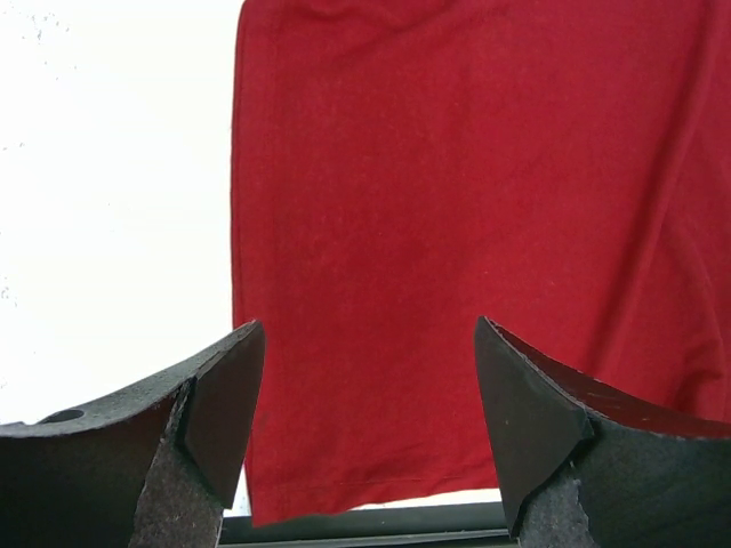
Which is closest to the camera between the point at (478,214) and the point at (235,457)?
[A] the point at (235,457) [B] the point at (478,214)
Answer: [A]
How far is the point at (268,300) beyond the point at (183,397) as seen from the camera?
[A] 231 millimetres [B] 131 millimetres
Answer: [A]
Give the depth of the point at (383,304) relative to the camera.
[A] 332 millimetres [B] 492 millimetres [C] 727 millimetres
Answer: [A]
